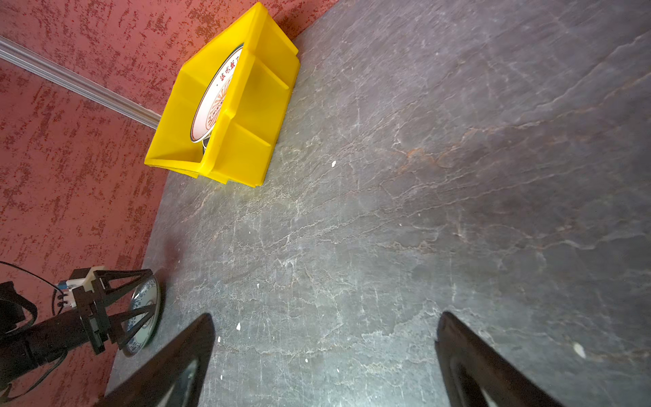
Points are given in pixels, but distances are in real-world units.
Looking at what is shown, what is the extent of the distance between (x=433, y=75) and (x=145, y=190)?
2.720 ft

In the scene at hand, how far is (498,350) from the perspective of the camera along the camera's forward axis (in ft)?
0.477

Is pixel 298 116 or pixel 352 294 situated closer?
pixel 352 294

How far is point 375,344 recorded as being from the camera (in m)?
0.193

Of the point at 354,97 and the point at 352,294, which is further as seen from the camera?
the point at 354,97

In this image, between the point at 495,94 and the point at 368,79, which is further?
the point at 368,79

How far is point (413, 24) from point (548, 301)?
27.8 centimetres

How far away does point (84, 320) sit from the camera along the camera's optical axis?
34.8 centimetres

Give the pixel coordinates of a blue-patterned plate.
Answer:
(141, 298)

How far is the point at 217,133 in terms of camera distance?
0.961ft

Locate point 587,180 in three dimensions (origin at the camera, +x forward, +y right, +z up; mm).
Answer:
(141, 165, 10)

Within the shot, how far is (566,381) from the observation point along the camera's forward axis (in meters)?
0.125

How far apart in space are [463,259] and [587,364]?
0.073 meters

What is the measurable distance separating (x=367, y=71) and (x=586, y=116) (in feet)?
0.679

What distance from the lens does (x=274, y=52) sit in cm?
35.3

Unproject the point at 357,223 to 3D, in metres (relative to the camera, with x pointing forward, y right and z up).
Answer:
(0.237, 0.037, -0.025)

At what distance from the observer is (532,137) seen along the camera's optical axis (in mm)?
165

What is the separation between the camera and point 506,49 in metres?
0.192
